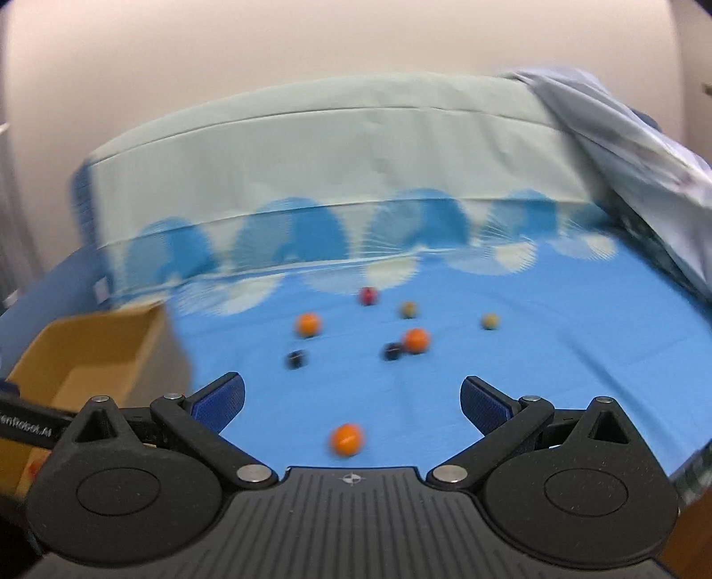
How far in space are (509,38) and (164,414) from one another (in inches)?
44.55

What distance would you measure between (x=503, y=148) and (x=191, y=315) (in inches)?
31.89

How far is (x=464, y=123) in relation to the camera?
676 millimetres

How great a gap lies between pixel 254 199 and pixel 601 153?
90.4cm

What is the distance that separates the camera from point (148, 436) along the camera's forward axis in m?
0.077

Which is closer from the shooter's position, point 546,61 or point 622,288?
point 622,288

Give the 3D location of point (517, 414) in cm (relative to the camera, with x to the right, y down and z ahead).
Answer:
(4.5, 3.1, 7.9)

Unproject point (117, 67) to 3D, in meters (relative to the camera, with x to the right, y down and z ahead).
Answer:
(-0.667, -0.655, 0.590)

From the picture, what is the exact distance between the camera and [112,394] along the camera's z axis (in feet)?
1.330

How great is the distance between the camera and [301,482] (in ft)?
0.180

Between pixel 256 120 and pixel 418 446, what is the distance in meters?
0.678

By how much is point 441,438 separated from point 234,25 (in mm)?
997

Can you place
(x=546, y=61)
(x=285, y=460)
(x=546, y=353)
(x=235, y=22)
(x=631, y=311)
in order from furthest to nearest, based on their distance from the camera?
1. (x=546, y=61)
2. (x=235, y=22)
3. (x=631, y=311)
4. (x=546, y=353)
5. (x=285, y=460)

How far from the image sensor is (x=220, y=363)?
0.506m

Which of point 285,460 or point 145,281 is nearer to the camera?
point 285,460

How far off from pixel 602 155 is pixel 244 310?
98.0 cm

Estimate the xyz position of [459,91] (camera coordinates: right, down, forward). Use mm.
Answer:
(255, -489, 654)

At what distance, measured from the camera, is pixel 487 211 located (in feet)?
2.434

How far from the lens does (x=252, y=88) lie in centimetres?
70.5

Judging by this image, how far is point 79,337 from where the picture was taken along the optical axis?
0.435m

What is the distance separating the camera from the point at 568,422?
0.076 meters

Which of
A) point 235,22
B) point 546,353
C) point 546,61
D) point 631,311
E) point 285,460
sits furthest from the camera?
point 546,61
